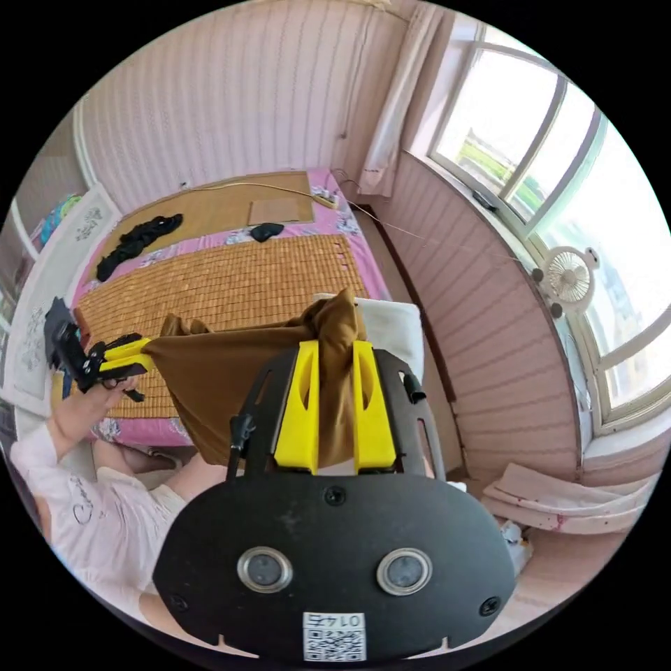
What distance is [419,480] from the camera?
4.6 centimetres

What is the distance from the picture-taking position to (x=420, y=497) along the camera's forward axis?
4.2 centimetres

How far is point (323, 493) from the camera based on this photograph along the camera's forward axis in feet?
0.146

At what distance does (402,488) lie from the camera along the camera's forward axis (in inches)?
1.75

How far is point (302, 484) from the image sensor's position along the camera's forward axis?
0.152ft

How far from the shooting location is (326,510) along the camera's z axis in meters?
0.040

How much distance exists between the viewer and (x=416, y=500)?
1.62 inches

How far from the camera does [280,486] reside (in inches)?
1.79
